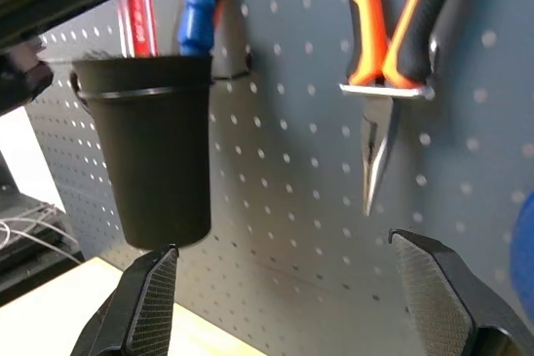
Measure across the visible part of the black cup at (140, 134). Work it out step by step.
Real size ≈ 12.1 cm
Edge pixels: (140, 57), (140, 248)
Size in pixels = 248 - 57 = 191 px
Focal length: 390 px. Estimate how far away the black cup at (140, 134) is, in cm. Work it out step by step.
Distance = focal length · real size / size in pixels = 390 · 12.1 / 191 = 24.7 cm
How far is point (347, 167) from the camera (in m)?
0.26
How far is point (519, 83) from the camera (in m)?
0.19
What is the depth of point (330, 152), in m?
0.27
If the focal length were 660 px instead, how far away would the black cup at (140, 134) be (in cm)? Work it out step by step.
Distance = focal length · real size / size in pixels = 660 · 12.1 / 191 = 41.8 cm
